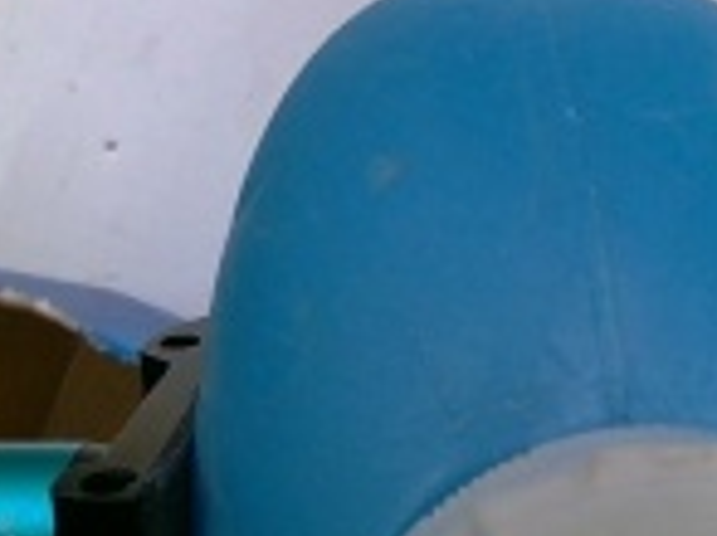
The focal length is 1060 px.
Question: what is distance of pixel <207, 197> to the camera
[centimeters]
Answer: 48.2

Question: Report the depth value at pixel <197, 65>. [centimeters]
Answer: 48.7

Question: What's the depth of pixel <197, 177> in this frame (centimeters)?
Answer: 48.4

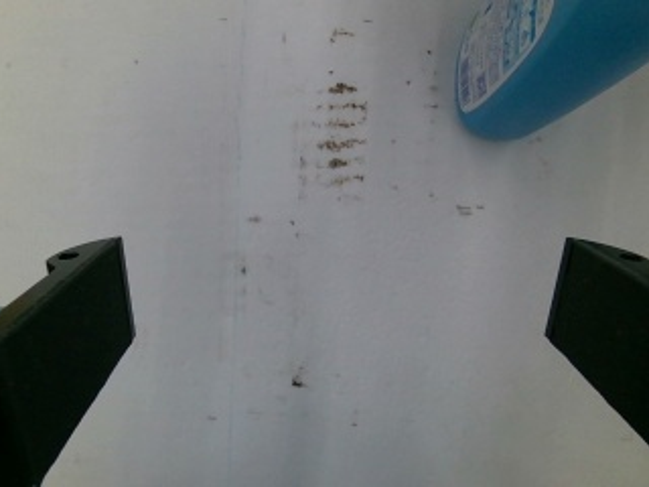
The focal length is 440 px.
Question: what is distance of pixel <309, 339> to the camera
[centimeters]
Answer: 26.7

Question: Report the depth value at pixel <61, 149>. [centimeters]
Answer: 26.7

Question: What's the depth of pixel <572, 408> in this frame (centimeters)?
Answer: 26.8

